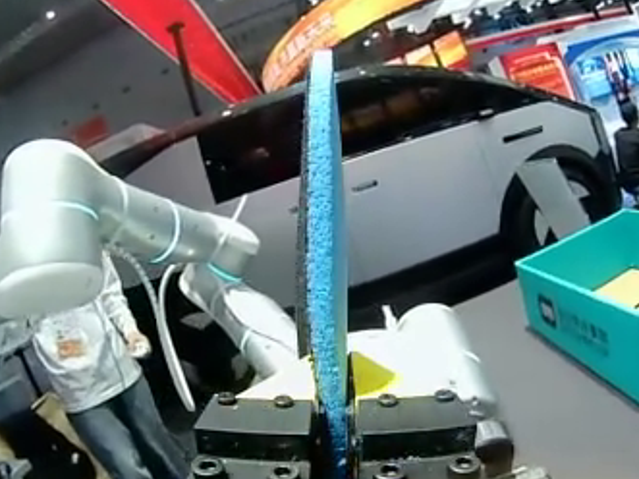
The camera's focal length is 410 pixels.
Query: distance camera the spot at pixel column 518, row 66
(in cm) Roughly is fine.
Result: 614 cm
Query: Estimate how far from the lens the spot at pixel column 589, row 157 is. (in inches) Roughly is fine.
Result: 100 in
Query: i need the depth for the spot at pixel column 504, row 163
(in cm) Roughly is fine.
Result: 258 cm
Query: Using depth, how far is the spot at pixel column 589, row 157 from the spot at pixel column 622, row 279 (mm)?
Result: 2426 mm
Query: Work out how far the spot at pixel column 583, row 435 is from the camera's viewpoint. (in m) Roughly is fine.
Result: 0.39 m
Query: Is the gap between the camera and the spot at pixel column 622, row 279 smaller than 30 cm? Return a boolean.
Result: false
